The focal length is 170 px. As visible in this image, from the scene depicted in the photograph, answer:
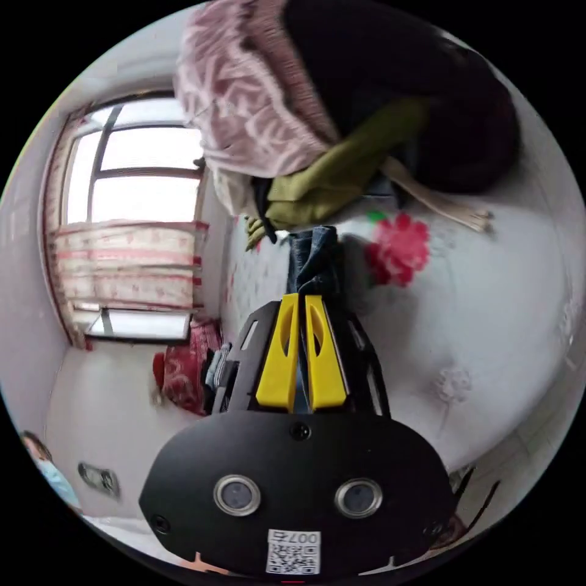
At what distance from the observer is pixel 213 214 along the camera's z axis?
1.474 meters

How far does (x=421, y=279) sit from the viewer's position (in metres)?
0.122

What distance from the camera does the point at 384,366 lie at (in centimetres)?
15.1

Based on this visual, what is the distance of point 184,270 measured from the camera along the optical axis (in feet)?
5.390

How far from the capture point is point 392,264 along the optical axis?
0.488 feet

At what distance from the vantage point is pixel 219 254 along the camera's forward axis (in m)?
1.722

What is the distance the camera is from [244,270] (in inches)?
32.20

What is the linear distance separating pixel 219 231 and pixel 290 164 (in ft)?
5.669

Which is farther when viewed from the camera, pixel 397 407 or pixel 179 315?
pixel 179 315

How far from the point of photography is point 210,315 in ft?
6.620

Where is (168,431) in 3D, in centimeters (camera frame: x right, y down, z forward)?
(-125.2, 130.1, 112.3)

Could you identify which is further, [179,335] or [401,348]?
[179,335]

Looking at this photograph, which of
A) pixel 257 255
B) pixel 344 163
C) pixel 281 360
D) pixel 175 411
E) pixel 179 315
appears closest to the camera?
pixel 281 360

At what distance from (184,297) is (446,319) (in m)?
2.190

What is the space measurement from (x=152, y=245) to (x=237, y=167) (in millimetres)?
1866

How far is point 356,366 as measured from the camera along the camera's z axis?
0.228 ft

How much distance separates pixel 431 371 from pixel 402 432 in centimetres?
10.3

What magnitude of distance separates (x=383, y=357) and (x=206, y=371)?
1.014m

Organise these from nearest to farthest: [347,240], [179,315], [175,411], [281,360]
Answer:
[281,360]
[347,240]
[175,411]
[179,315]

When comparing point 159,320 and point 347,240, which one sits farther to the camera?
point 159,320

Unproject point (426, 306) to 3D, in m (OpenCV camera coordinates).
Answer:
(0.110, 0.005, 0.118)

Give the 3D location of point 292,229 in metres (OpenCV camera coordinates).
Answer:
(-0.003, -0.147, 0.337)

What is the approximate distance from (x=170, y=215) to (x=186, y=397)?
1865mm
